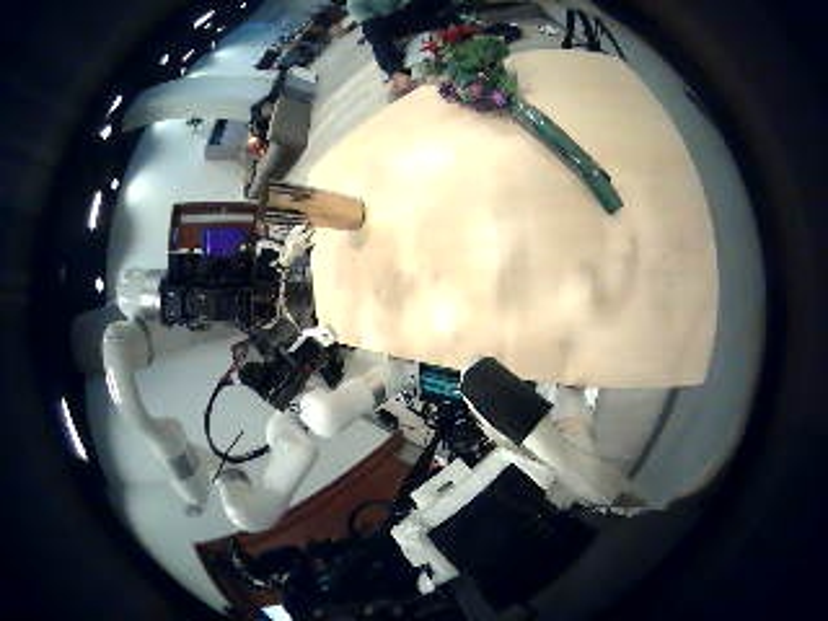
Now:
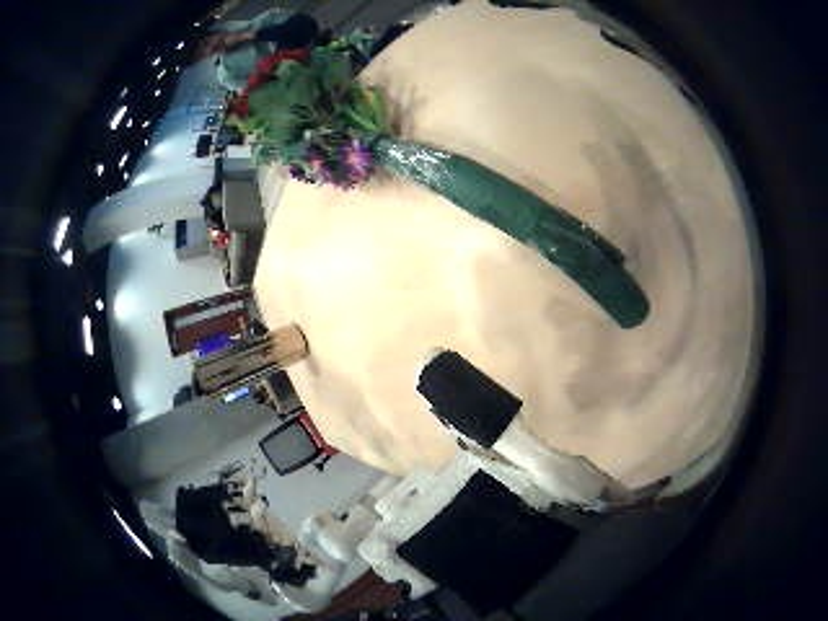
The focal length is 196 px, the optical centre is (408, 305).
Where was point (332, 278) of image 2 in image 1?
[429, 160]
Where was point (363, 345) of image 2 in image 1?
[437, 209]
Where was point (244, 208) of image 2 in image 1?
[291, 124]
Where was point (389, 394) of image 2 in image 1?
[444, 251]
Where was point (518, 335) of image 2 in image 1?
[556, 208]
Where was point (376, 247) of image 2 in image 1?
[479, 147]
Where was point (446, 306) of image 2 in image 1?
[517, 186]
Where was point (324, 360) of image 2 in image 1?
[380, 229]
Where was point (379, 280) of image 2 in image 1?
[473, 165]
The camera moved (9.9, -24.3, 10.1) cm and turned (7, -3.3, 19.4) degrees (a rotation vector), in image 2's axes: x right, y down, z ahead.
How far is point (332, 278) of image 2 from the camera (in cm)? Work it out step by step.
Same point in image 1: (429, 160)
Lens distortion: too large to triangulate
Estimated depth ≈ 33.1 cm
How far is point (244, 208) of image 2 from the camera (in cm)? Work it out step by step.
Same point in image 1: (291, 124)
Lens distortion: too large to triangulate
Estimated depth ≈ 195.6 cm
